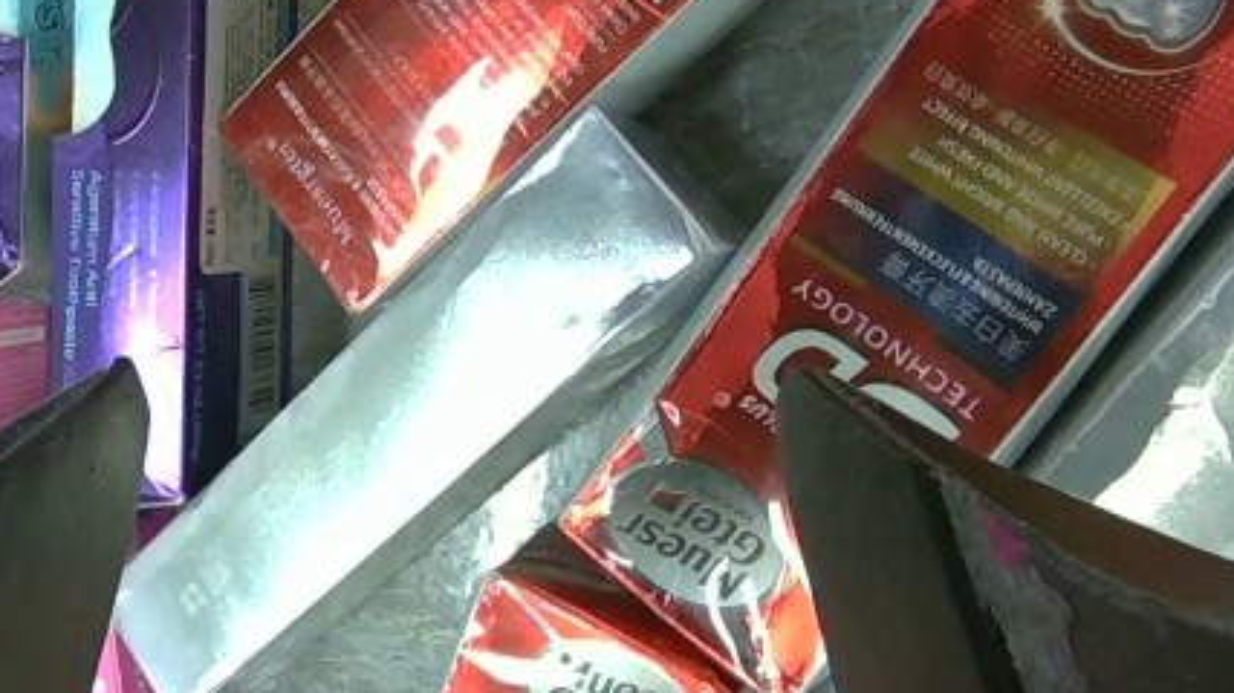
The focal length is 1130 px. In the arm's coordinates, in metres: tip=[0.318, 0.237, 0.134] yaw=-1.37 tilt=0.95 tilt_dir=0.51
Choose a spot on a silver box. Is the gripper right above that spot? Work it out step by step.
Silver box: at (573, 278)
Where the gripper would land: (614, 351)
Gap right in the image ~ -0.008 m
Gap up in the image ~ 0.014 m
Image right, in the arm's axes = (cos(yaw), sin(yaw)) = (cos(-1.37), sin(-1.37)) = (0.199, -0.980)
Image up, in the arm's axes = (-sin(yaw), cos(yaw)) = (0.980, 0.199)
Move = gap right * image right + gap up * image up = -0.008 * (0.199, -0.980) + 0.014 * (0.980, 0.199) = (0.012, 0.011) m
Goal = tip + move = (0.318, 0.237) + (0.012, 0.011) = (0.330, 0.248) m
Distance to move = sqrt(0.012**2 + 0.011**2) = 0.016 m
Lined up (within 0.02 m)? 0.016 < 0.02, so yes
